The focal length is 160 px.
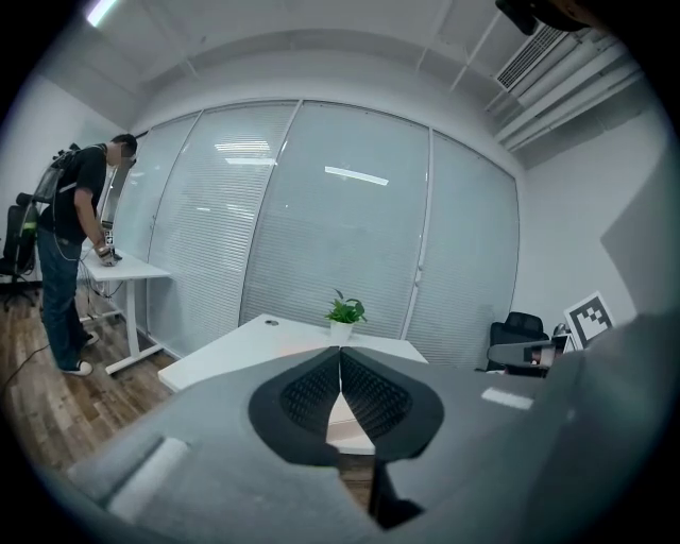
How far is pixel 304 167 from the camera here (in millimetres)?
968

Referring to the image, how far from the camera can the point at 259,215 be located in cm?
96.3

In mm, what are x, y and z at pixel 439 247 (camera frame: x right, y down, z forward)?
(676, -157, 988)

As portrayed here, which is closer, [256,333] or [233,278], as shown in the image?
[256,333]

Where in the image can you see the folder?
(342, 422)

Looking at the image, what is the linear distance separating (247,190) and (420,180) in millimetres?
1221

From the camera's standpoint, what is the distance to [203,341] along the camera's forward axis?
0.959 meters

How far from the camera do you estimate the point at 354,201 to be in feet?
3.201

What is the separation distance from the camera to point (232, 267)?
0.961 m

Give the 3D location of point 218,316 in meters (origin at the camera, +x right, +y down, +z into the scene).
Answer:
(-0.868, 0.330, 0.961)

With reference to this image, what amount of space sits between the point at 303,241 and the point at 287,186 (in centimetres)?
39.8

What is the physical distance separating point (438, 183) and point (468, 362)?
4.741 feet

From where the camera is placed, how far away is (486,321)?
1009 millimetres

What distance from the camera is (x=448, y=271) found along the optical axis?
39.03 inches

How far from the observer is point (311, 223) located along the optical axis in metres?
0.971

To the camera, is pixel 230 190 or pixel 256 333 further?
pixel 230 190

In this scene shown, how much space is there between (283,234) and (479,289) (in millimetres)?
1484
